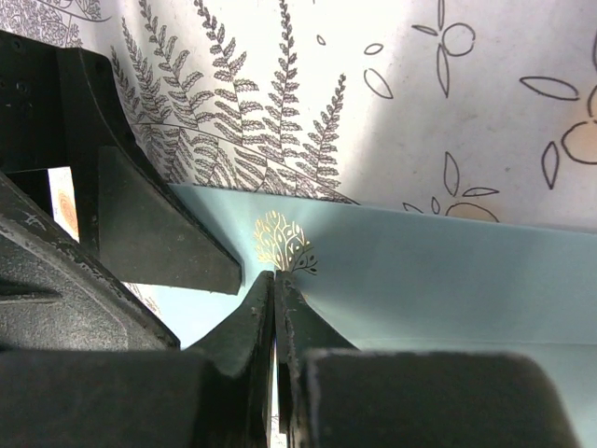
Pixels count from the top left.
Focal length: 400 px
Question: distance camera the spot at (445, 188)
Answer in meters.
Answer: Around 0.100 meters

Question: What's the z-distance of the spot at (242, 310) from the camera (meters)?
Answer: Around 0.102 meters

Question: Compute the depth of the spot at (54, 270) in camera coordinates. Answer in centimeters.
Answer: Around 10.0 centimeters

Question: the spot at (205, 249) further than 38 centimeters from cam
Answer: No

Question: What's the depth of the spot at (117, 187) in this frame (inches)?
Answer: Around 6.5 inches

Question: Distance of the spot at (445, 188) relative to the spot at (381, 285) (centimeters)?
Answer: Around 3.8 centimeters

